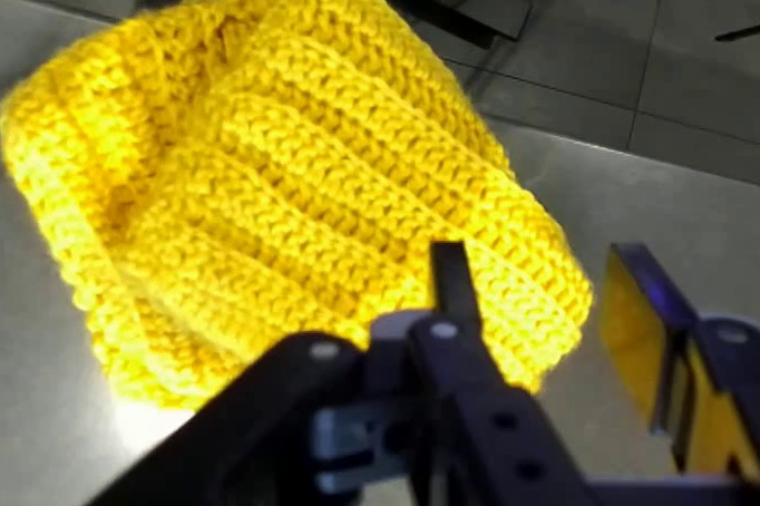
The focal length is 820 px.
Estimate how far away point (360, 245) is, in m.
0.28
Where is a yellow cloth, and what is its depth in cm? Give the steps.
Location: (250, 148)
Edges: (87, 319), (485, 128)
Size in pixels = sqrt((485 - 87)^2 + (319 - 128)^2) = 441 px
True size: about 15.5 cm
Depth = focal length * true size / size in pixels = 820 * 15.5 / 441 = 28.8 cm
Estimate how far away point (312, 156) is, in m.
0.27
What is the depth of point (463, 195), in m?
0.29
